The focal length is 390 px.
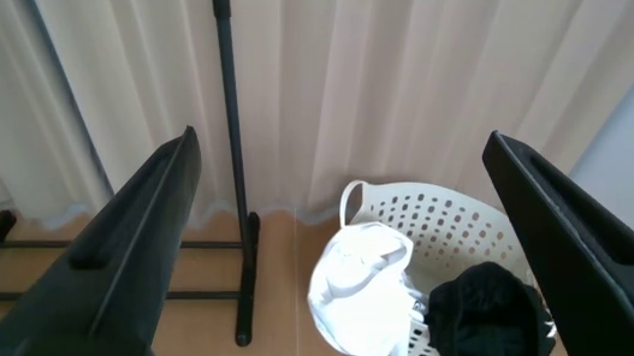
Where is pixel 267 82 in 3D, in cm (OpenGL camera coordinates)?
(-12.1, 23.7, -95.8)

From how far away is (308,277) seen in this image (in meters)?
1.135

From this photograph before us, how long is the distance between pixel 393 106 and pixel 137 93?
63.9cm

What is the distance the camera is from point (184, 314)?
1029 mm

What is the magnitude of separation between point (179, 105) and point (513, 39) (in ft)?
2.633

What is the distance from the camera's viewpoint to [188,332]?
99.8 centimetres

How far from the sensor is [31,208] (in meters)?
1.142

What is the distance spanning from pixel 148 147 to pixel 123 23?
14.07 inches

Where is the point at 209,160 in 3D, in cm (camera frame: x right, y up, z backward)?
(-31.1, 5.1, -113.6)

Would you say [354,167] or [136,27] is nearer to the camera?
[136,27]

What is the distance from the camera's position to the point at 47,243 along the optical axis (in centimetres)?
113.9

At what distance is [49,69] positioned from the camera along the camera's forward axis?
33.08 inches

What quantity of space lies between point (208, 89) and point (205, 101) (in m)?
0.043

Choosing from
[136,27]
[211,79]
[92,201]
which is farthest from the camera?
[92,201]

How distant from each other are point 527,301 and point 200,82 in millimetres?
849

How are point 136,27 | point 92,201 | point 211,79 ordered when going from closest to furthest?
point 136,27, point 211,79, point 92,201

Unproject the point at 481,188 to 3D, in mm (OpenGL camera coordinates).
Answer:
(531, -32, -1257)

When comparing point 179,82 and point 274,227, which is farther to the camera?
point 274,227

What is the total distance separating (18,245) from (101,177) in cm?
33.0

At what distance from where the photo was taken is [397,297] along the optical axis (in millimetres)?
718

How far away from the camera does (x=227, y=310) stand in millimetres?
1043

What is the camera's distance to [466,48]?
0.890m

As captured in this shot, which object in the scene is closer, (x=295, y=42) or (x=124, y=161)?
(x=295, y=42)
